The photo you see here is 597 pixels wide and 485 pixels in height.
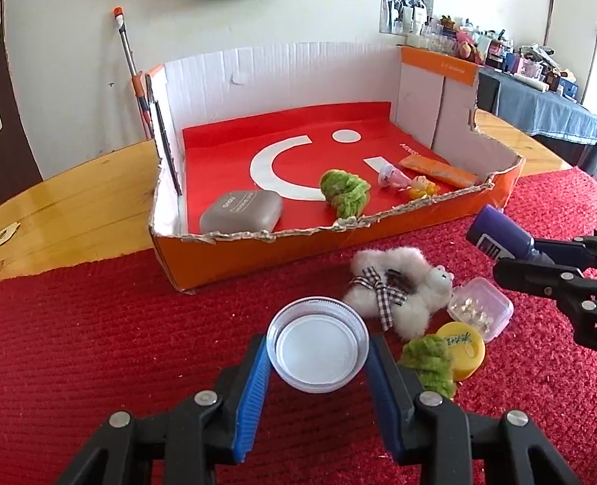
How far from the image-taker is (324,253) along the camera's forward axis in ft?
0.64

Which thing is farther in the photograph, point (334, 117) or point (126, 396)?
point (334, 117)

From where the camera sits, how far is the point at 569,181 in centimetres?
29.2

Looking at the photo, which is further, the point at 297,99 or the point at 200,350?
the point at 297,99

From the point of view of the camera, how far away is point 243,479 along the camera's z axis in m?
0.10

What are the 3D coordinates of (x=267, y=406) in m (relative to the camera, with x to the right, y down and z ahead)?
(-0.016, 0.077, 0.127)

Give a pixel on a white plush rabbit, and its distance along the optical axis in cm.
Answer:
[395,288], 15.4 cm

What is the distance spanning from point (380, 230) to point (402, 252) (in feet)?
0.07

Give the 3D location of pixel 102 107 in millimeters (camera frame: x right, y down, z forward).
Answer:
(-843, -595, 999)

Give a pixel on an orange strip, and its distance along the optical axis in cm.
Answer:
(436, 169), 25.1 cm

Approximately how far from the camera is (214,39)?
99.5 cm

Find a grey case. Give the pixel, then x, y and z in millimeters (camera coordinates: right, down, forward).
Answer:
(242,215), at (-35, -17, 187)

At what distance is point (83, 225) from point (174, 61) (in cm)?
18.6

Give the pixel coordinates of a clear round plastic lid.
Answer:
(317, 357)

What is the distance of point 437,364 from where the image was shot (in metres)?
0.11

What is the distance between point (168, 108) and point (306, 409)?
29.2cm

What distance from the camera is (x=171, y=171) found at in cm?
23.7

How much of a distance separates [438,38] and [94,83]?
4.967 ft

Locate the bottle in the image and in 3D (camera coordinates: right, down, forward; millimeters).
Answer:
(497, 233), at (118, -8, 151)

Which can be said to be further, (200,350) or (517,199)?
(517,199)

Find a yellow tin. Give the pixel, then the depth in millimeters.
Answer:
(460, 352), 127 millimeters

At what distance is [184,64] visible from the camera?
0.843ft

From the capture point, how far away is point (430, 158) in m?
0.29
